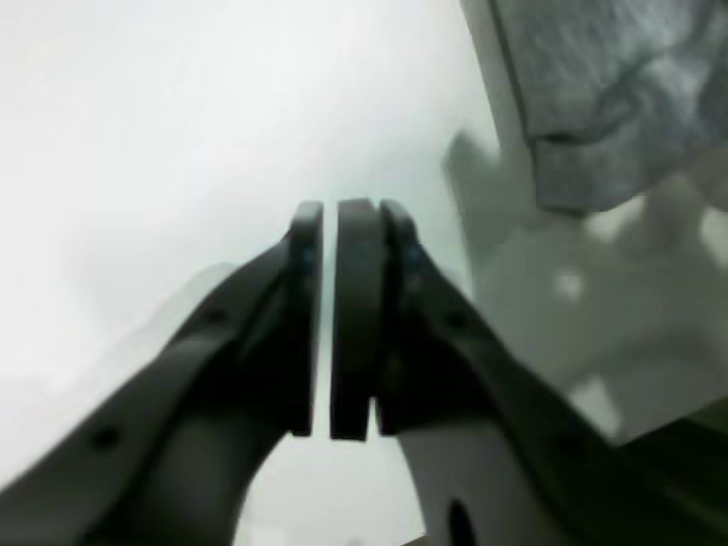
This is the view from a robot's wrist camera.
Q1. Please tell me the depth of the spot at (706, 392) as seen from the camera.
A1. Maybe 21.9 cm.

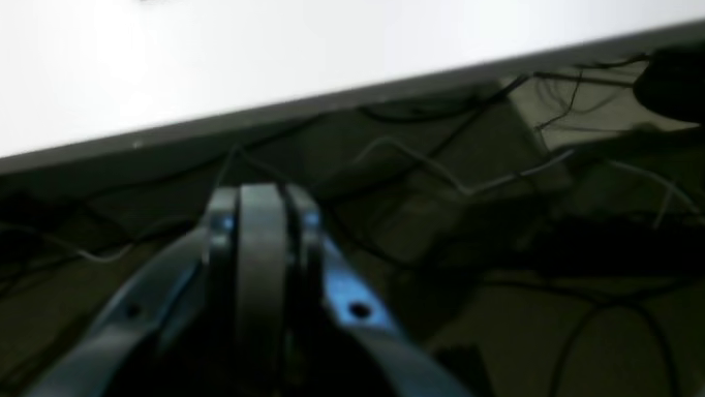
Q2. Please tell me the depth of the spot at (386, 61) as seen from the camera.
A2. Maybe 19.7 cm.

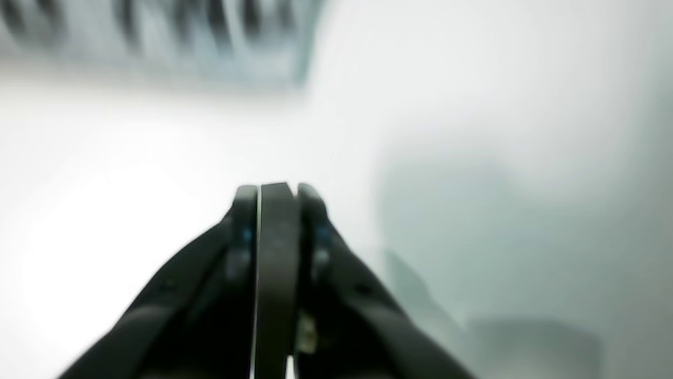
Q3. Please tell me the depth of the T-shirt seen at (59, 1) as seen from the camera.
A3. Maybe 18.9 cm.

